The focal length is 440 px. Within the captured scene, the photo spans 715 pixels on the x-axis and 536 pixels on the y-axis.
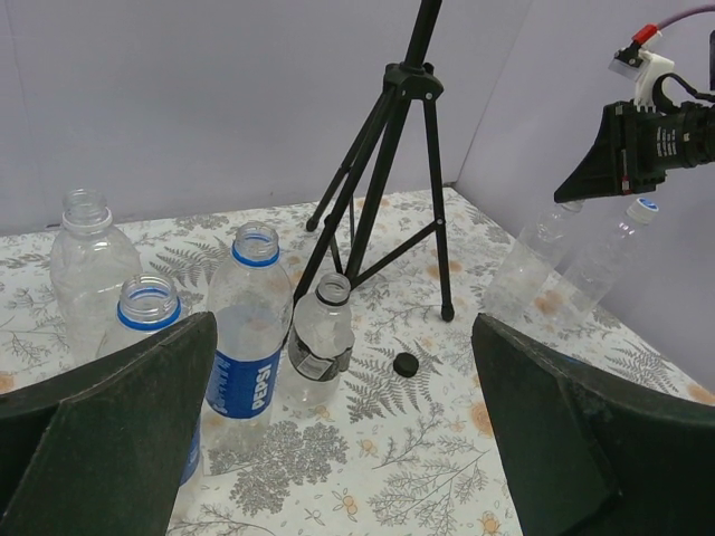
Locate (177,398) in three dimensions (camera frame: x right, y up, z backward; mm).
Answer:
(-46, -34, -117)

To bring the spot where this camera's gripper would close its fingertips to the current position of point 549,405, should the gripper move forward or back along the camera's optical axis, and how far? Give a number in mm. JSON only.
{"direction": "back", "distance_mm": 55}

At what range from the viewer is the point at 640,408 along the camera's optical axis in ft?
0.238

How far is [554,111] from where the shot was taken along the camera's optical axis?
31.09 inches

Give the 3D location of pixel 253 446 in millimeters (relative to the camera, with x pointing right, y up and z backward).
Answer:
(-89, -162, -406)

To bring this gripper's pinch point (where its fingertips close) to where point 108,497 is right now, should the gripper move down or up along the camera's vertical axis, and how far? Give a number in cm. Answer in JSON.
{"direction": "down", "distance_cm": 2.6}

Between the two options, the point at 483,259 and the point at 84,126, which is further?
the point at 483,259

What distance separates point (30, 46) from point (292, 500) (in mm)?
528

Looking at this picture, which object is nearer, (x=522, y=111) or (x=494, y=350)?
(x=494, y=350)

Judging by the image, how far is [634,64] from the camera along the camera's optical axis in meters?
0.449

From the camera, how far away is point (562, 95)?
0.773 metres

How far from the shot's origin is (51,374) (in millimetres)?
420

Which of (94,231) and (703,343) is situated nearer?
(94,231)

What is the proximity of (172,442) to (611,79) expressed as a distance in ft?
2.748

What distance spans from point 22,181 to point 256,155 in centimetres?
30.6

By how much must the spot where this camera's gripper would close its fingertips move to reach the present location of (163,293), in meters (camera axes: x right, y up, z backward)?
(-0.095, 0.007, -0.079)

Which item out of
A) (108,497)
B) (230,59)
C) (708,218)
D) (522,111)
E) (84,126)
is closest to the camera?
(108,497)

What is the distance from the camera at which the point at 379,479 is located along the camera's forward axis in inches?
16.35

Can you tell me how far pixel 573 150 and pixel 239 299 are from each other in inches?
28.42

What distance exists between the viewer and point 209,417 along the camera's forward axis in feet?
1.234

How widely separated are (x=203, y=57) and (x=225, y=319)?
41.6cm

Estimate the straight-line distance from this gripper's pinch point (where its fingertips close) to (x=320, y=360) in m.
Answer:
0.264

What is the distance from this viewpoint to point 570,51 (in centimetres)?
74.8

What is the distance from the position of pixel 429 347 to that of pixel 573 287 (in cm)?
25.4

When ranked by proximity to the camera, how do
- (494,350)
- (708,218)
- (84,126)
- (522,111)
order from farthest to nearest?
1. (522,111)
2. (708,218)
3. (84,126)
4. (494,350)

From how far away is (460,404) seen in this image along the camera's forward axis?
19.97 inches

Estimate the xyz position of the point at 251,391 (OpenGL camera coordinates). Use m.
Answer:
(-0.075, -0.092, -0.339)
